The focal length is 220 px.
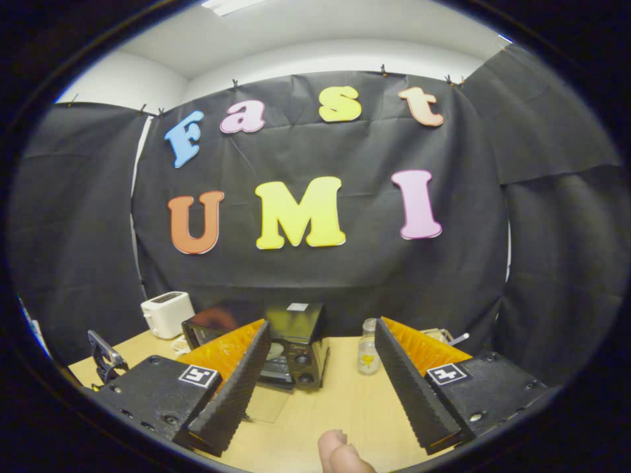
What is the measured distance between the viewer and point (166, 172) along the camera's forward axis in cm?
86.2

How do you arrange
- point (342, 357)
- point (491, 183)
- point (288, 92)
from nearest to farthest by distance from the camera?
point (342, 357) → point (491, 183) → point (288, 92)

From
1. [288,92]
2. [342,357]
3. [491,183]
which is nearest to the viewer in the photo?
[342,357]

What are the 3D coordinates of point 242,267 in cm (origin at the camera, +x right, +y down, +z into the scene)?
(-30.1, 14.6, 83.9)

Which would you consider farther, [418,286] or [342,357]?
[418,286]

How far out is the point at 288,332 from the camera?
397 mm

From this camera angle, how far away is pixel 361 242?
80.1 centimetres

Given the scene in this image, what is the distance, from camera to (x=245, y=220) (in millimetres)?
848

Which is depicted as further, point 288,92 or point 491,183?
point 288,92

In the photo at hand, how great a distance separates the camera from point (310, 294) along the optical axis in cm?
80.8

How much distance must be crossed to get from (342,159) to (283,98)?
0.49 meters

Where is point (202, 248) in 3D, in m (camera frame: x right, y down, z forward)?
(-0.502, 0.059, 0.852)

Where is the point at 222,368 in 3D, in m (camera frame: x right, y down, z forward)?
(-0.045, 0.071, 0.075)

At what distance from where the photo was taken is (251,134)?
85.3cm

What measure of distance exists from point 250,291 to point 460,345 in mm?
1042

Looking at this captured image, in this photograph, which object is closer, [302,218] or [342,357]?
[342,357]

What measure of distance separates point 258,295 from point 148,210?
782mm

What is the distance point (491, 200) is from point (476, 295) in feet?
1.65

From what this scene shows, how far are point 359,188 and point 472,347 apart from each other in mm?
1062

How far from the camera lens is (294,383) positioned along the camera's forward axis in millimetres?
364

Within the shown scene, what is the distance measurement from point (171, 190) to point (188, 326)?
799 mm

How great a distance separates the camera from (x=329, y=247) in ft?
2.67

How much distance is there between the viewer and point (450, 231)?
756mm
